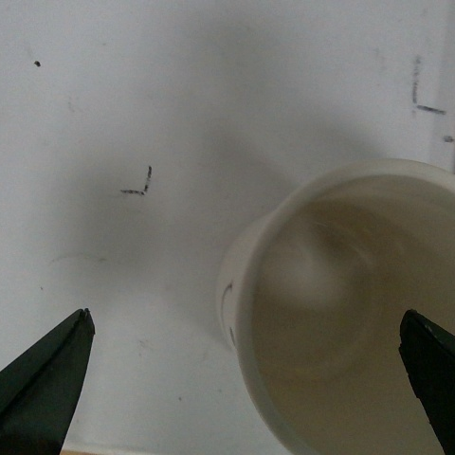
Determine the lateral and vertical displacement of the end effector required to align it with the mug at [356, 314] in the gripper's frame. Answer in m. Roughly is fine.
To line the gripper up with the mug at [356, 314] in its own frame, it should move 0.07 meters to the right and 0.06 meters down.
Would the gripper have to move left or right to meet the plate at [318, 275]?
My answer: right.
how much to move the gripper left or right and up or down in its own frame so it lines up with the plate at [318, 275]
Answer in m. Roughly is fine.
You'd move 0.05 meters to the right and 0.04 meters down.
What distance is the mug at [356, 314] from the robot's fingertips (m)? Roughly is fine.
I estimate 0.11 meters.
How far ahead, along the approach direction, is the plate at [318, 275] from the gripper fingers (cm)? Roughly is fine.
Still 7 centimeters.
